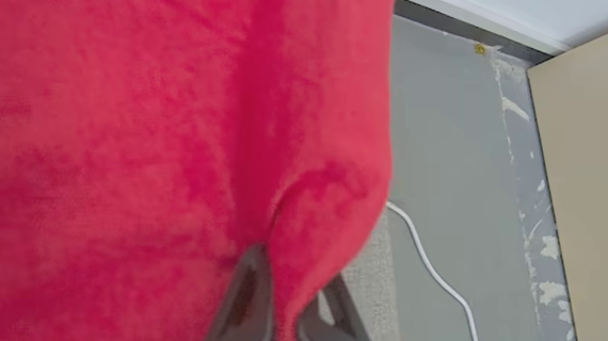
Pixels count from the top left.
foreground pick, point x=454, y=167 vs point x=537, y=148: Point x=454, y=167
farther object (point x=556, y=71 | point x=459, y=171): Point x=556, y=71
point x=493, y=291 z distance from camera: 79.5 centimeters
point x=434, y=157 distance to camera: 79.1 centimeters
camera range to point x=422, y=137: 78.8 centimeters
